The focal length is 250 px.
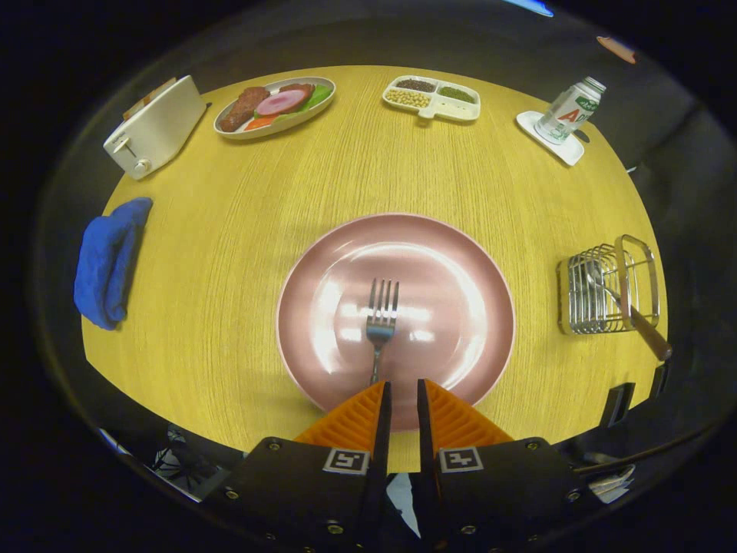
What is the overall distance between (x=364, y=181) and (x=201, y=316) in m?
0.229

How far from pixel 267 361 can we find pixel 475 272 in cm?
20.5

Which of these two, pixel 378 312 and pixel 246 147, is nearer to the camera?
pixel 378 312

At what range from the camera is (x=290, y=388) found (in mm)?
185

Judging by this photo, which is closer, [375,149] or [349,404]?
[349,404]

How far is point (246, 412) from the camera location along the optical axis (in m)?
0.175

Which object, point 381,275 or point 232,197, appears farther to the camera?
point 232,197

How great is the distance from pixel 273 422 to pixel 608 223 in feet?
1.744

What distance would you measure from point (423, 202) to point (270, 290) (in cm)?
17.8

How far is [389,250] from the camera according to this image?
0.689 ft

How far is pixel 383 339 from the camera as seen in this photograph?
192 mm

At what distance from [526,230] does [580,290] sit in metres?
0.101

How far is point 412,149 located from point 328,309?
0.231 meters

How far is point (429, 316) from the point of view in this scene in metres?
0.202

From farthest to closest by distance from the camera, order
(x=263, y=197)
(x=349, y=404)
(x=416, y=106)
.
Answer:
(x=416, y=106), (x=263, y=197), (x=349, y=404)

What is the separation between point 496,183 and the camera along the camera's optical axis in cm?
25.1

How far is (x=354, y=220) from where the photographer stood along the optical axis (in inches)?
7.66

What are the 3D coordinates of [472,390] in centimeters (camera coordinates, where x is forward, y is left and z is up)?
(18.0, -8.7, -11.5)

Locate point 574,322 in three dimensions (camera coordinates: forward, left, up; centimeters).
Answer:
(18.4, -20.9, -5.5)

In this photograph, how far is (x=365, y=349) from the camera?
19.2 centimetres

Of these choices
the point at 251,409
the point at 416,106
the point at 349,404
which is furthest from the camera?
the point at 416,106

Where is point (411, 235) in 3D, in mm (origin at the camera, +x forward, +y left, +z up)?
(208, -37, 41)

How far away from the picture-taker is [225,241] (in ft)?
0.727
